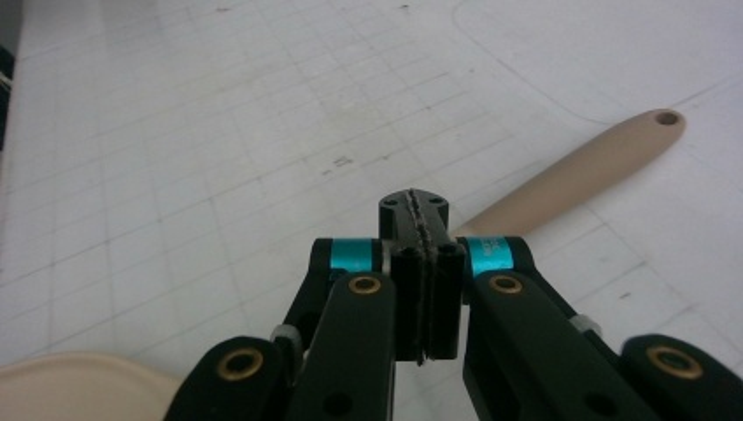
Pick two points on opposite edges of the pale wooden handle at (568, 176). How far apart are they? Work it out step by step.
Real span ≈ 2.0 cm
Opposite edges: (560, 162), (583, 201)
Apparent span = √((583 − 560)² + (201 − 162)²) = 45 px
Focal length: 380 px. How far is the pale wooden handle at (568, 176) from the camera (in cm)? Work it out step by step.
Distance from the camera = focal length × real span ÷ apparent span = 380 × 2.0 ÷ 45 = 16.9 cm
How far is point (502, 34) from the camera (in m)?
0.234
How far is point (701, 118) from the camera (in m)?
0.179
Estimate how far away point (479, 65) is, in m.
0.218
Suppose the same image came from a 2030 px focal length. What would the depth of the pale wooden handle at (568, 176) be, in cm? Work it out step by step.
Distance from the camera = focal length × real span ÷ apparent span = 2030 × 2.0 ÷ 45 = 90.2 cm
